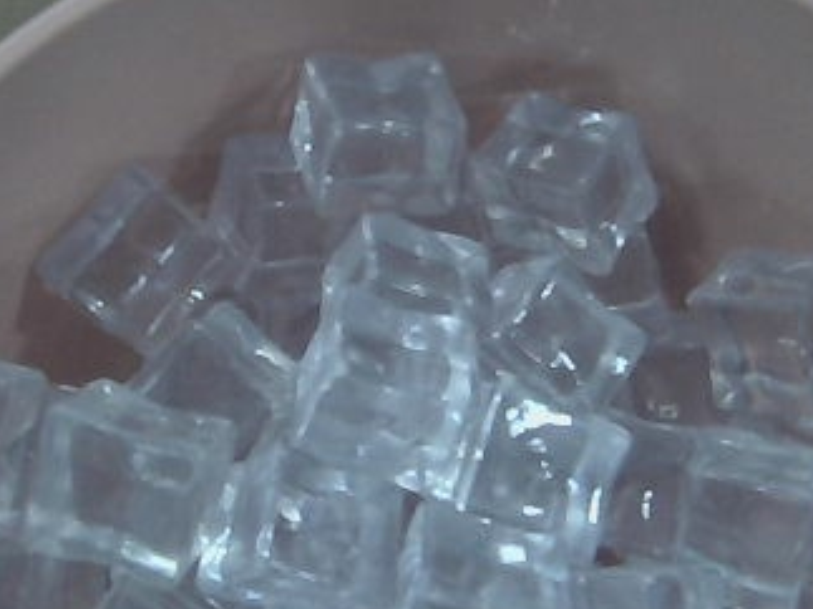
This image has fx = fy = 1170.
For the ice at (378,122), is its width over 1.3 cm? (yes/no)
Yes.
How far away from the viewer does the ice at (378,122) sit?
~192 mm.
